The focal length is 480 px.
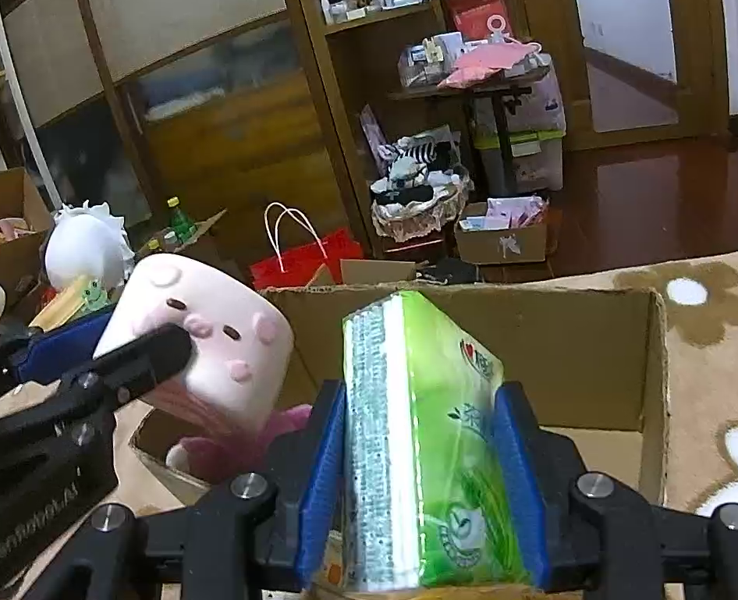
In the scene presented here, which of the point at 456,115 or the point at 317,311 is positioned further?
the point at 456,115

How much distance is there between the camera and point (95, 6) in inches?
44.09

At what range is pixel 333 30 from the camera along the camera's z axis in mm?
1107

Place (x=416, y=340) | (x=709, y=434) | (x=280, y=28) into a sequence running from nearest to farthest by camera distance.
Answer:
1. (x=416, y=340)
2. (x=709, y=434)
3. (x=280, y=28)

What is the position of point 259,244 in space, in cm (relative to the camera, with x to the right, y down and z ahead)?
(-37.4, -18.4, 160.2)

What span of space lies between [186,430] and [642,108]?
204.2 centimetres

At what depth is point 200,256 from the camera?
1.20 metres

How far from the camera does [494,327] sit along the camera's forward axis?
252 millimetres

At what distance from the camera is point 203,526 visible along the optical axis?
0.225 feet

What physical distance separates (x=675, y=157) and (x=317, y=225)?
4.589ft

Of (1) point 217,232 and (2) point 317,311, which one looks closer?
(2) point 317,311

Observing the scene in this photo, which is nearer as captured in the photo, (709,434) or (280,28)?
(709,434)

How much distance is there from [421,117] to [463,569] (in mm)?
1492

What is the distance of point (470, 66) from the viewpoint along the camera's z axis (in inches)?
39.31

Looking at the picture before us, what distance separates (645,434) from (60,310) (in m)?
0.96

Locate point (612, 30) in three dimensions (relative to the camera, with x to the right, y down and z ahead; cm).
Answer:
(93.0, -105.3, 148.6)

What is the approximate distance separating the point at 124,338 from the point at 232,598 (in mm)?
134

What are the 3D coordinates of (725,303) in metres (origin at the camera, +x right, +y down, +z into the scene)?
(0.275, 0.007, 0.300)

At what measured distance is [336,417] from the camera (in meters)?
0.11

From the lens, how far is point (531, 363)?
0.26 m

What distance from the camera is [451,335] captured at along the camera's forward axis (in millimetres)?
123

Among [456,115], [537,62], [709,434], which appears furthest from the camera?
[456,115]
